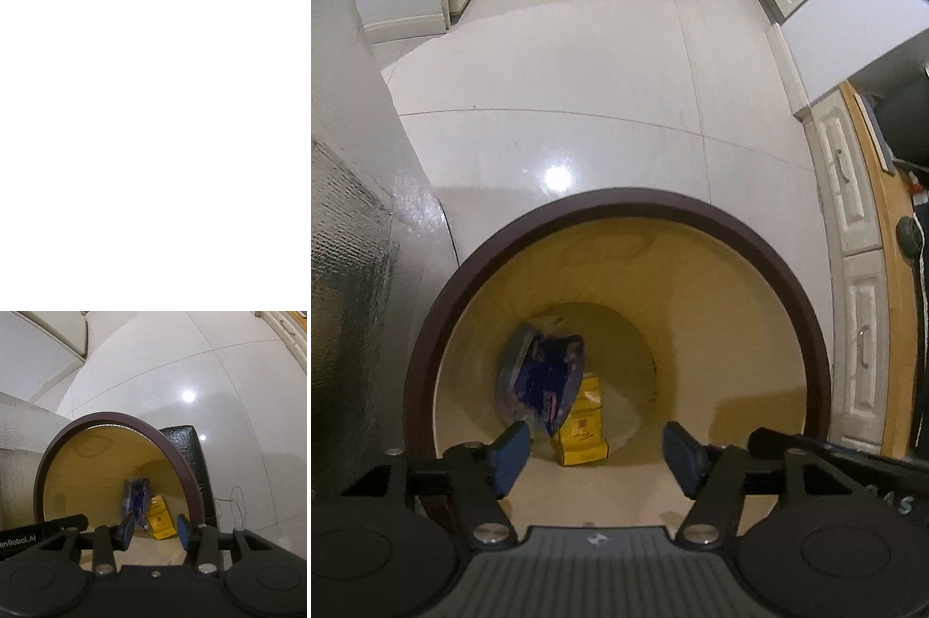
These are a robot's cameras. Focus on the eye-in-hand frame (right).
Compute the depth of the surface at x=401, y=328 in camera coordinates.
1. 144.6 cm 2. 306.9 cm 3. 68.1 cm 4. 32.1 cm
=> 4
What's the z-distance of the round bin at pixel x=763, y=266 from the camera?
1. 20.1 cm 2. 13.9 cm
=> 1
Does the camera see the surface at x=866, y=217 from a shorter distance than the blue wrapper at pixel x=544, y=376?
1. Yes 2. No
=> 2
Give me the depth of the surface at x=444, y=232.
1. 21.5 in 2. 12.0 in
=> 1
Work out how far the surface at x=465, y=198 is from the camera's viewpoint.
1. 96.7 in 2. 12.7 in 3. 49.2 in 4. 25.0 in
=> 4
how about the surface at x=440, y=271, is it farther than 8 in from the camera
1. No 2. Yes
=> 2
